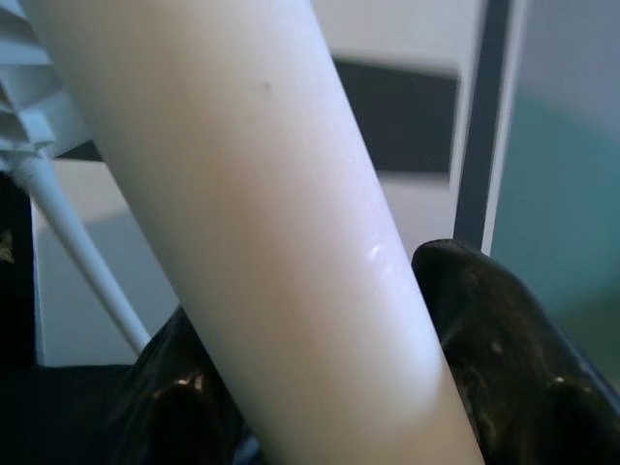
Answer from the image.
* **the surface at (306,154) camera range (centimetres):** 5.4
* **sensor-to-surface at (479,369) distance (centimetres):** 6.2
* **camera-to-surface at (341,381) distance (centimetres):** 5.5
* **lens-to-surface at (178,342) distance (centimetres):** 6.2
